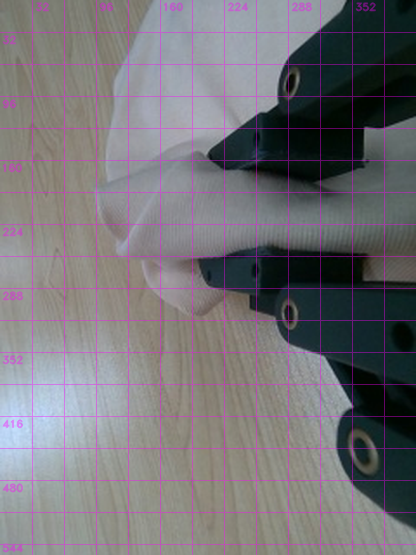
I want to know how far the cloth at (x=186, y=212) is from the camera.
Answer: 9.0 centimetres
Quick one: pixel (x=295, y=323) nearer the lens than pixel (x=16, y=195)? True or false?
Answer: true
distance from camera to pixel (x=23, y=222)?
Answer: 23.7 centimetres
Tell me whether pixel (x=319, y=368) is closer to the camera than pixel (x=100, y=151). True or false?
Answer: true
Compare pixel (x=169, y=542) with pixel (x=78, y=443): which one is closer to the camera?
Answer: pixel (x=169, y=542)
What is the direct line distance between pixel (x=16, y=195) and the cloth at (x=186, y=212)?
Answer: 20.2 centimetres
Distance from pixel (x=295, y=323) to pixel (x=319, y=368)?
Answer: 5.9 centimetres
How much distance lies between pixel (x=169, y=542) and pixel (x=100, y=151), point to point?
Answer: 18.3 centimetres
